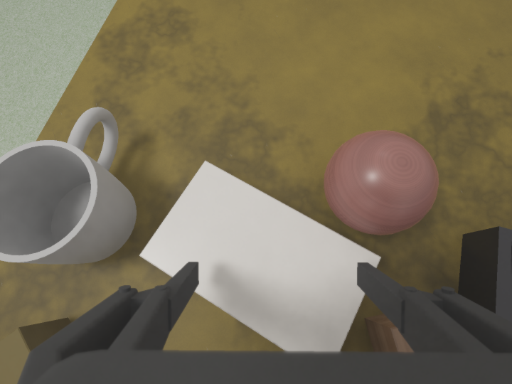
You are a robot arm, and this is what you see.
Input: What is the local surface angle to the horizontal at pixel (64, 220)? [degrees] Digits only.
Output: 0
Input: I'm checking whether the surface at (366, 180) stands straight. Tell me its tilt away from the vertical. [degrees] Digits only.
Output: 53
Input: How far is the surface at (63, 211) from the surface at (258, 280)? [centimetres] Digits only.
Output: 16.8
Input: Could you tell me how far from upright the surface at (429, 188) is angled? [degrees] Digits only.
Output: 52
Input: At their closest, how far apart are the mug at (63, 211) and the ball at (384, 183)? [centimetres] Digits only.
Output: 14.3
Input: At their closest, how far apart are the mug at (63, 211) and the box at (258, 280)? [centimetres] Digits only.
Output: 2.5
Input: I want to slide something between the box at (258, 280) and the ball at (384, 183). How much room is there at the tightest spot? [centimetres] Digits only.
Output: 0.8
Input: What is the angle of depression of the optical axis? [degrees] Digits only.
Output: 72
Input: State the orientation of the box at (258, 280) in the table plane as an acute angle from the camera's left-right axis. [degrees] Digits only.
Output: 30
